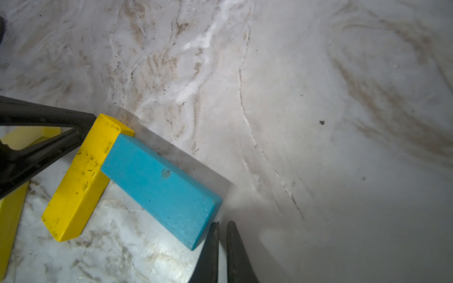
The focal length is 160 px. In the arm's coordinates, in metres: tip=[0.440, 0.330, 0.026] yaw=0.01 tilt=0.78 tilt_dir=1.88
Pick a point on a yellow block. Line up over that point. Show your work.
Yellow block: at (80, 179)
Spot straight below the gripper: (226, 229)
Error right in the image ~ -0.110 m
Error up in the image ~ 0.029 m
Image right, in the arm's axes = (cos(yaw), sin(yaw)) = (cos(0.01), sin(0.01)) = (1.000, 0.010)
Image up, in the arm's axes = (-sin(yaw), cos(yaw)) = (-0.010, 1.000)
Move = error right * image right + error up * image up = -0.110 * (1.000, 0.010) + 0.029 * (-0.010, 1.000) = (-0.110, 0.028) m
New position = tip + move = (0.440, 0.330) + (-0.110, 0.028) = (0.330, 0.358) m
Length of the move = sqrt((-0.110)**2 + 0.028**2) = 0.114 m
Lined up before the move (within 0.02 m)? 0.114 >= 0.02, so no
